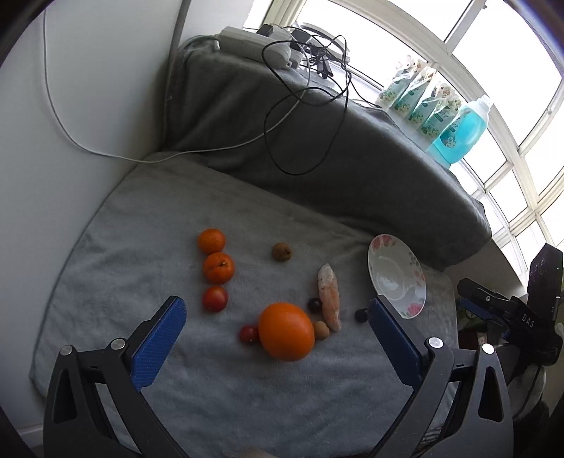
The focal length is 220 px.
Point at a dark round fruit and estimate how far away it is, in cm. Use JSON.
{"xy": [314, 304], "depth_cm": 29.6}
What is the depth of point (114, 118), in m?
0.20
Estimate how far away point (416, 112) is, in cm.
55.0
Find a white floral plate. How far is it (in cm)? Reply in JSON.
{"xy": [396, 274], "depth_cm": 40.7}
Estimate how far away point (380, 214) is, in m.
0.42
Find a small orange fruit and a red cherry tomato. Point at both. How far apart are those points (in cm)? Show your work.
Small orange fruit: at (212, 239), depth ≈ 27.6 cm
Red cherry tomato: at (216, 298), depth ≈ 24.4 cm
Offset across the image ≈ 7.1 cm
Depth offset = 27.6 − 24.4 = 3.2 cm
Total distance = √(offset across the image² + depth offset²) = √(7.1² + 3.2²) = 7.8 cm
